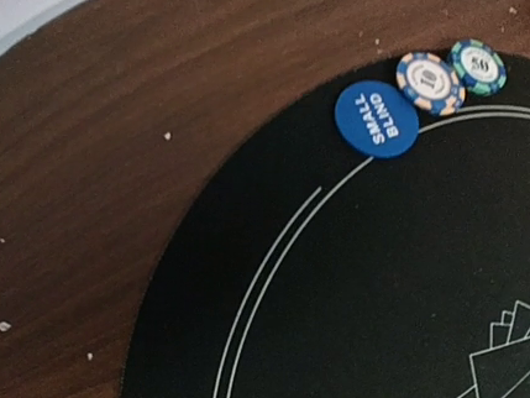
width of the blue button at column 377, row 120?
a) 4.9 cm b) 2.8 cm
Answer:
a
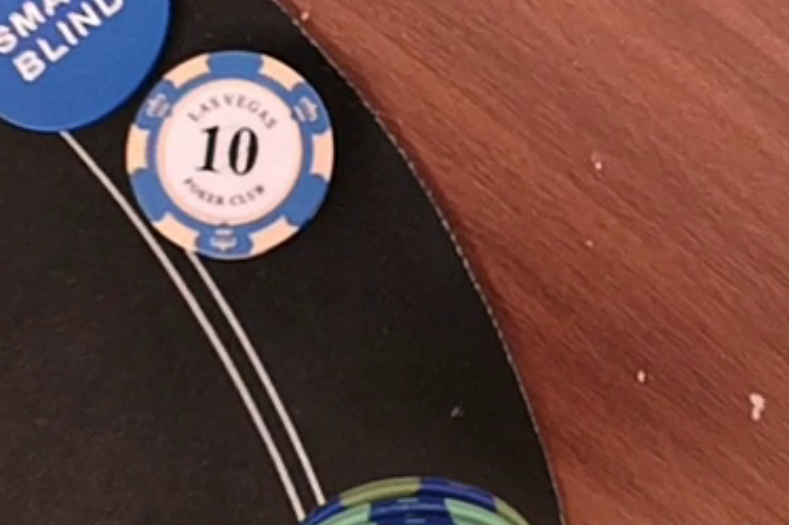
width of the blue-white chip at column 233, row 135?
a) 7.2 cm b) 4.0 cm c) 13.1 cm d) 23.7 cm
Answer:
b
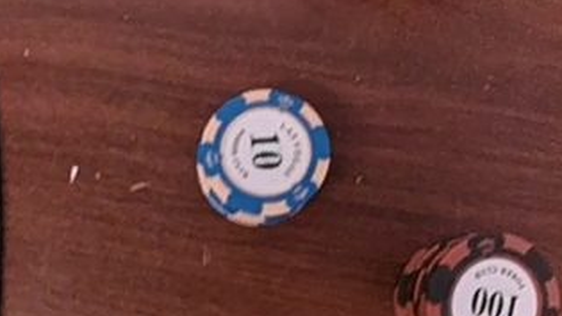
width of the blue poker chip at column 266, row 143?
a) 4.3 cm b) 2.2 cm c) 1.1 cm d) 0.6 cm
Answer:
a
